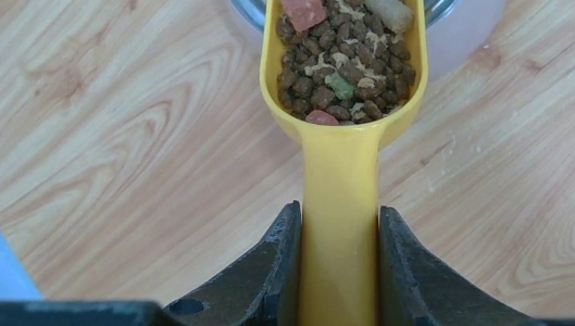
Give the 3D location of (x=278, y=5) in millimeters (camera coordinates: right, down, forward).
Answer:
(-3, -60, 182)

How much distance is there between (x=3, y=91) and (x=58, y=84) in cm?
4.4

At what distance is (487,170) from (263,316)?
20.6 cm

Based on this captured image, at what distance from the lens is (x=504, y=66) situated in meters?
0.236

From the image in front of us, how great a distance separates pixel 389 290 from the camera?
10.0 centimetres

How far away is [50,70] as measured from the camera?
32.9cm

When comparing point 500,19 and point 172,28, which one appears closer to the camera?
point 500,19

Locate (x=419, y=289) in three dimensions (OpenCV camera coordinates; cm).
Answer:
(2.3, 2.2, 8.1)

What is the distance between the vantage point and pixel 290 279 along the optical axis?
9.6 cm

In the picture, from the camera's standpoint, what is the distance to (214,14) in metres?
0.288

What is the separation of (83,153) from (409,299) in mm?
292

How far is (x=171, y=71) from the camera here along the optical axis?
30.0cm

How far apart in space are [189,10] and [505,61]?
18.7 cm

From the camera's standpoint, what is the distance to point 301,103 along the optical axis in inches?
6.87

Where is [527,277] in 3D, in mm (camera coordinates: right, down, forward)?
(129, 62, 238)

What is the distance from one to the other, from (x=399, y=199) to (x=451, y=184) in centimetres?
3.0

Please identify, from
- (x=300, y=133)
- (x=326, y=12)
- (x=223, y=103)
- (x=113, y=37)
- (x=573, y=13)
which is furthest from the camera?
(x=113, y=37)

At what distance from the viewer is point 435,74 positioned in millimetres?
243

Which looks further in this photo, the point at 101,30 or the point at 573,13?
the point at 101,30

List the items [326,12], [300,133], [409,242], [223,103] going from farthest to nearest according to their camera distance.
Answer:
[223,103] > [326,12] > [300,133] > [409,242]

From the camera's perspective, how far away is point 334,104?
17.2cm

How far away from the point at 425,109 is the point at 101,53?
0.208 m

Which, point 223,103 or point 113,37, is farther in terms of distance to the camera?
point 113,37
